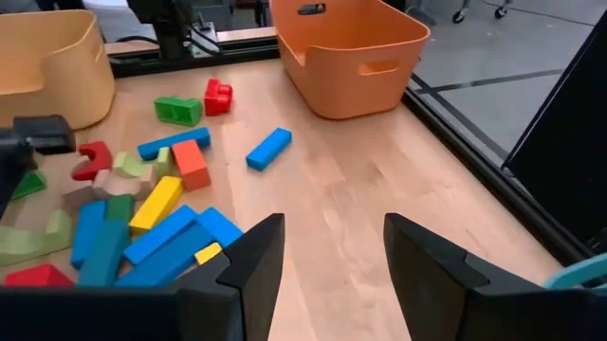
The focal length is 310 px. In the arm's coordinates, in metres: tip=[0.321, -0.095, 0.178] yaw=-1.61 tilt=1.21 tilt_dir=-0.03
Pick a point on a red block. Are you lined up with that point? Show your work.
Red block: at (218, 94)
Spot straight below the gripper: below the picture
Offset right in the picture ≈ -0.154 m
Offset up in the picture ≈ 0.377 m
Picture right, in the arm's axes = (cos(yaw), sin(yaw)) = (cos(-1.61), sin(-1.61)) = (-0.039, -0.999)
Picture up, in the arm's axes = (-sin(yaw), cos(yaw)) = (0.999, -0.039)
Move = offset right * picture right + offset up * picture up = -0.154 * (-0.039, -0.999) + 0.377 * (0.999, -0.039) = (0.383, 0.139) m
Target = tip + move = (0.321, -0.095) + (0.383, 0.139) = (0.704, 0.044) m
Distance to move = sqrt(0.383^2 + 0.139^2) = 0.407 m
Lined up (within 0.02 m)? 0.407 >= 0.02, so no
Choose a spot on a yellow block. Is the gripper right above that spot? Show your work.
Yellow block: at (155, 209)
Spot straight below the gripper: below the picture
Offset right in the picture ≈ -0.178 m
Offset up in the picture ≈ 0.152 m
Picture right, in the arm's axes = (cos(yaw), sin(yaw)) = (cos(-1.61), sin(-1.61)) = (-0.039, -0.999)
Picture up, in the arm's axes = (-sin(yaw), cos(yaw)) = (0.999, -0.039)
Move = offset right * picture right + offset up * picture up = -0.178 * (-0.039, -0.999) + 0.152 * (0.999, -0.039) = (0.159, 0.172) m
Target = tip + move = (0.321, -0.095) + (0.159, 0.172) = (0.480, 0.077) m
Distance to move = sqrt(0.159^2 + 0.172^2) = 0.234 m
Lined up (within 0.02 m)? 0.234 >= 0.02, so no
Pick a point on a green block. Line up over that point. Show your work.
Green block: at (177, 110)
Spot straight below the gripper: below the picture
Offset right in the picture ≈ -0.206 m
Offset up in the picture ≈ 0.333 m
Picture right, in the arm's axes = (cos(yaw), sin(yaw)) = (cos(-1.61), sin(-1.61)) = (-0.039, -0.999)
Picture up, in the arm's axes = (-sin(yaw), cos(yaw)) = (0.999, -0.039)
Move = offset right * picture right + offset up * picture up = -0.206 * (-0.039, -0.999) + 0.333 * (0.999, -0.039) = (0.341, 0.193) m
Target = tip + move = (0.321, -0.095) + (0.341, 0.193) = (0.662, 0.098) m
Distance to move = sqrt(0.341^2 + 0.193^2) = 0.392 m
Lined up before the move (within 0.02 m)? 0.392 >= 0.02, so no
